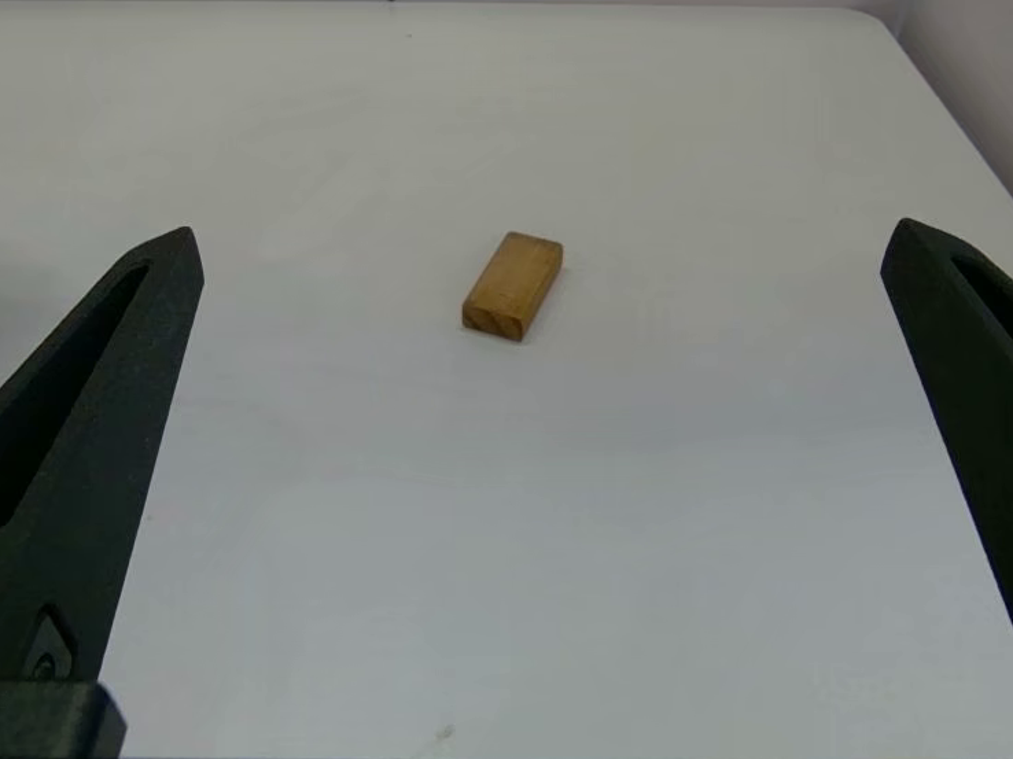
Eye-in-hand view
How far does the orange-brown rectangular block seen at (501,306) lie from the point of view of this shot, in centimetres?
The depth is 36.8 centimetres.
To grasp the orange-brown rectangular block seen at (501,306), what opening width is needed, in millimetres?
29 millimetres wide.
